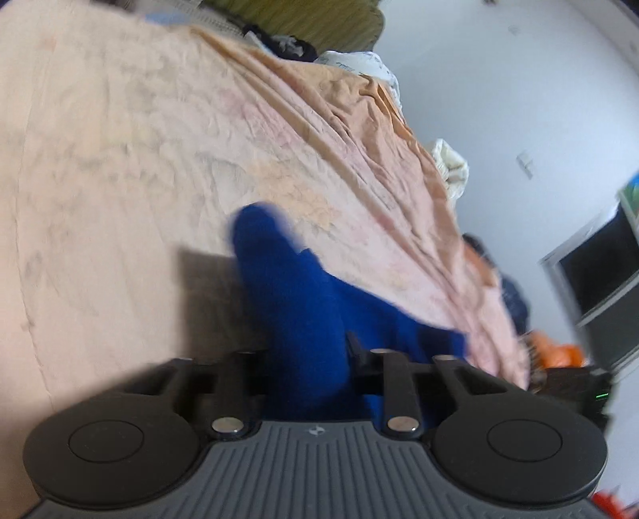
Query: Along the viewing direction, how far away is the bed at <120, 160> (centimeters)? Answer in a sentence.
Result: The z-distance from the camera to the bed at <120, 160> is 15.0cm.
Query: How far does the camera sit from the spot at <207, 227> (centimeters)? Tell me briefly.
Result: Measured from the camera, the spot at <207, 227> is 17.9cm away.
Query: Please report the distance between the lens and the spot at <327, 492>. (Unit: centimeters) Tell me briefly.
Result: The spot at <327, 492> appears at a camera distance of 4.2cm.
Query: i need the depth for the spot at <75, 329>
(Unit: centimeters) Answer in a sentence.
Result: The distance from the camera to the spot at <75, 329> comes out to 9.0cm.
